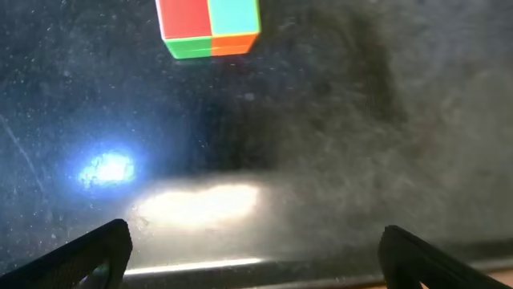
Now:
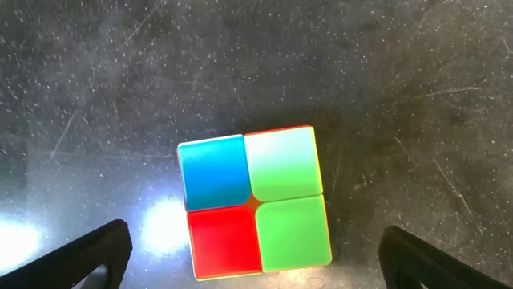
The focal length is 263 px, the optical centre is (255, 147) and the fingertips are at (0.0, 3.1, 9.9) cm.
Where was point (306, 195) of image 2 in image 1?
out of view
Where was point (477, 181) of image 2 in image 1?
[362, 29]
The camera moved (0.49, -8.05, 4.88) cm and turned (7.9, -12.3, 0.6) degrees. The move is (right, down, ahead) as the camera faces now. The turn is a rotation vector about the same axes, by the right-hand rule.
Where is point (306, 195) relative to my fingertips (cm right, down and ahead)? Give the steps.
Same point in image 1: out of view, so can't triangulate
Depth ≈ 9.0 cm
Right of the camera = (x − centre x) × depth / focal length = (306 − 255) × 9.0 / 263 = 1.7 cm
Down from the camera = (y − centre y) × depth / focal length = (195 − 147) × 9.0 / 263 = 1.6 cm
From the fingertips = (right, down, depth) − fingertips = (1.7, 1.6, 9.0) − (0.0, 3.1, 9.9) = (1.7, -1.5, -0.9) cm
Would closing now pinch that exact spot? maybe
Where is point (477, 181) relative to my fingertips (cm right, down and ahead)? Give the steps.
Same point in image 1: (362, 29)
Lens distortion: small
With the camera's turn undone = (362, 29) rotated by (-7.9, 12.3, -0.6) degrees = (426, 58)
Parallax in y = 58 − 181 = -123 px
Pixels from centre = 58 − 147 = -89 px
Depth = (focal length × move down − pixels from centre × move ahead) / parallax = (263 × (-8.05) − (-89) × 4.88) / (-123) = (-2117.15 − (-434.32)) / (-123) = -1682.83 / (-123) = 13.7 cm
Right of the camera = (x − centre x) × depth / focal length = (477 − 255) × 13.7 / 263 = 11.6 cm
Down from the camera = (y − centre y) × depth / focal length = (181 − 147) × 13.7 / 263 = 1.8 cm
From the fingertips = (right, down, depth) − fingertips = (11.6, 1.8, 13.7) − (0.0, 3.1, 9.9) = (11.6, -1.3, 3.8) cm
Would closing now pinch that exact spot? no
